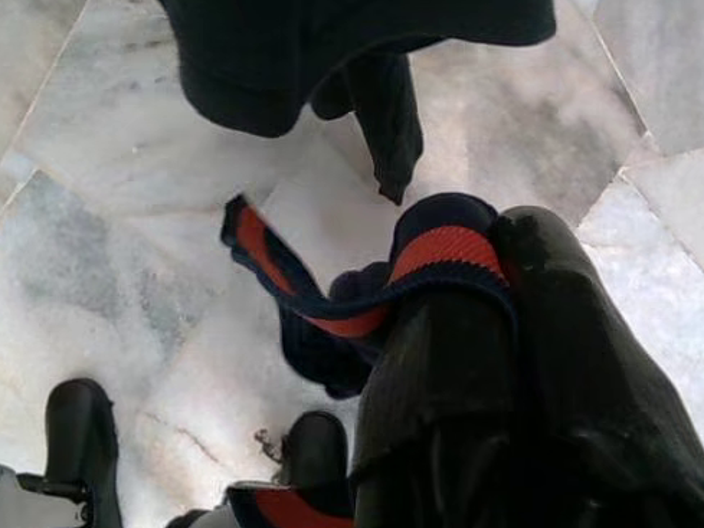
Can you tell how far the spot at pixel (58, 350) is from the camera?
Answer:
About 671 mm.
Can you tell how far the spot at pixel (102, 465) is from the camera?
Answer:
About 624 mm.
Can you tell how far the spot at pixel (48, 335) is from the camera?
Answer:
About 674 mm.
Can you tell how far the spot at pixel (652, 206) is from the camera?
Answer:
About 655 mm.
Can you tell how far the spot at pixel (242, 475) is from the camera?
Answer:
About 641 mm.
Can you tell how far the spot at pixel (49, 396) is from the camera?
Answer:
About 647 mm.
